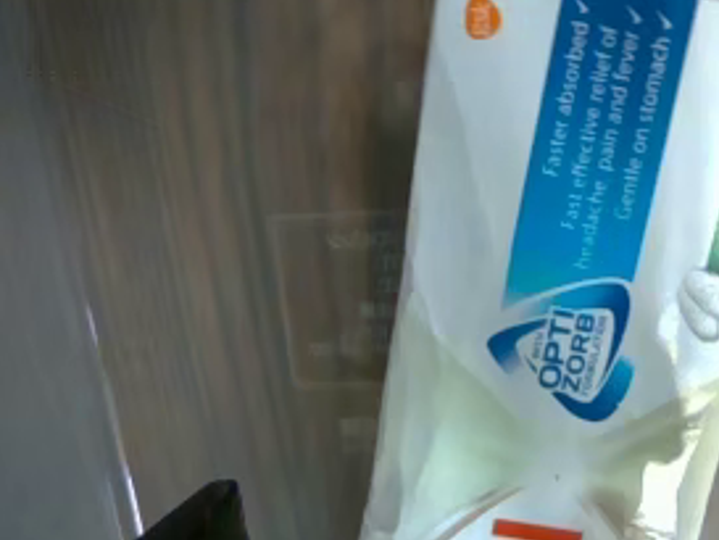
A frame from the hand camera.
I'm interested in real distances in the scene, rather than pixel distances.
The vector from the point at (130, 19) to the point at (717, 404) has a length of 0.103 m.
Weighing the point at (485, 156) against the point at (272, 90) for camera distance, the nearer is the point at (485, 156).
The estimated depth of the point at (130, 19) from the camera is 0.137 m.
